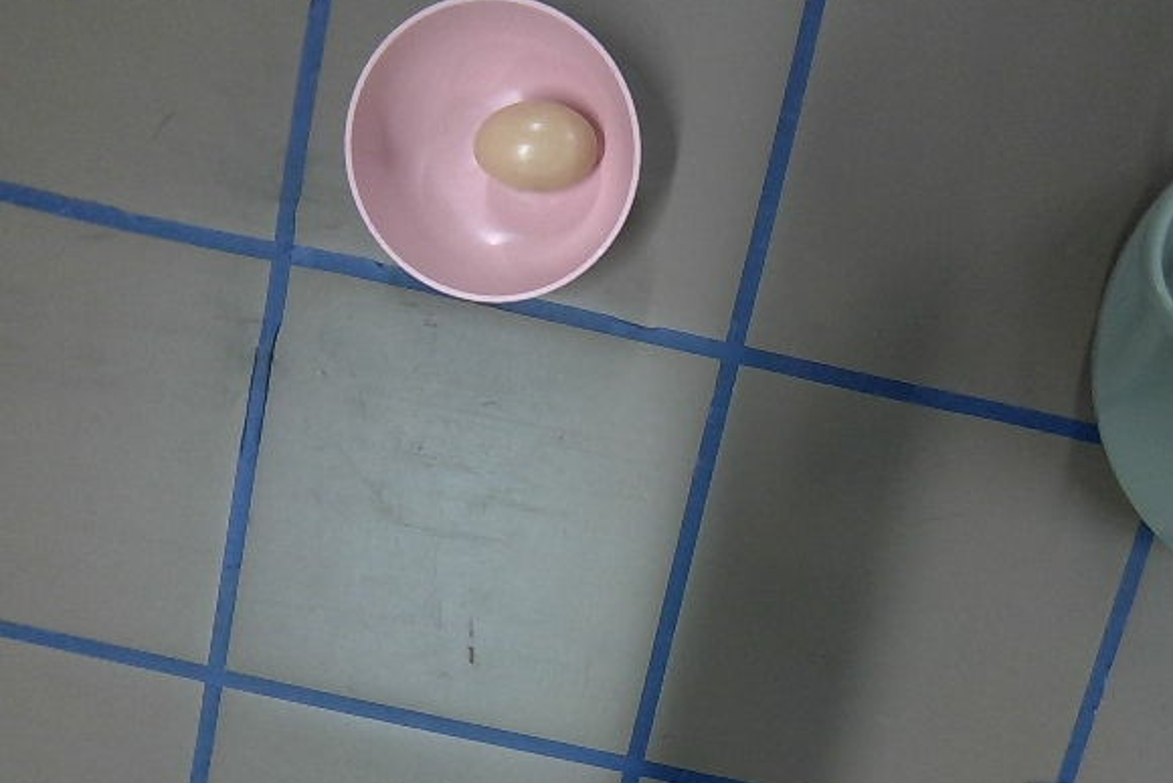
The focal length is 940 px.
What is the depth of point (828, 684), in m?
0.52
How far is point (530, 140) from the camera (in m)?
0.45
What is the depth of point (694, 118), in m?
0.48
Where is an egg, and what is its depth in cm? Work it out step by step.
Pixel: (536, 146)
Endpoints: (474, 146), (597, 146)
Span in the image = 597 - 474 = 123 px
Physical span ~ 6.0 cm
Depth = focal length * physical span / span in the image = 940 * 6.0 / 123 = 45.9 cm
